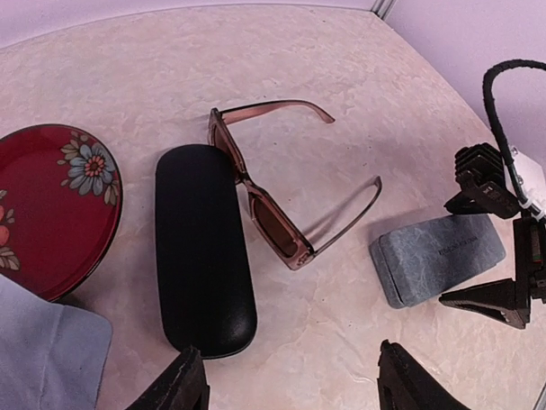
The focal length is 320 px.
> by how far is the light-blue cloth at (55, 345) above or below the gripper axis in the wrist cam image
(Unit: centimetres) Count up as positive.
-6.6
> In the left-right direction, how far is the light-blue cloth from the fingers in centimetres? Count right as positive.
-15.6
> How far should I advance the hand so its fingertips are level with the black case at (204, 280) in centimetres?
8.6
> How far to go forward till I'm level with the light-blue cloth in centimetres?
3.8
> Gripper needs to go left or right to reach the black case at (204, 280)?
left
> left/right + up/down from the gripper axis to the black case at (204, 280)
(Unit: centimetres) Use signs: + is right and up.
(-5.3, -3.7)
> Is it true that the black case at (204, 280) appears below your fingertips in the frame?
no
